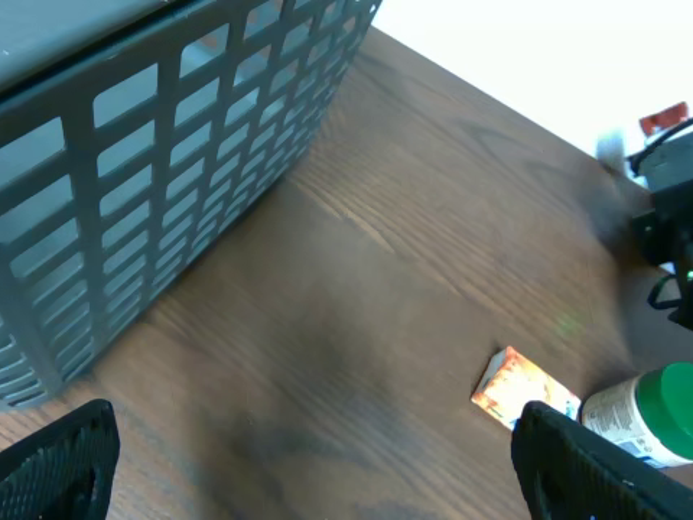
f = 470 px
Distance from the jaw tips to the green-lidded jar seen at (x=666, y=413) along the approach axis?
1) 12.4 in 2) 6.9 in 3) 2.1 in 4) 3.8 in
2
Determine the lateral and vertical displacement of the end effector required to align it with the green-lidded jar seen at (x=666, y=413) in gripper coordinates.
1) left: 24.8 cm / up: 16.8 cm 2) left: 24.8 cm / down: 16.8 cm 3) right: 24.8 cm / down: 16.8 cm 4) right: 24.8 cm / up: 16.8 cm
3
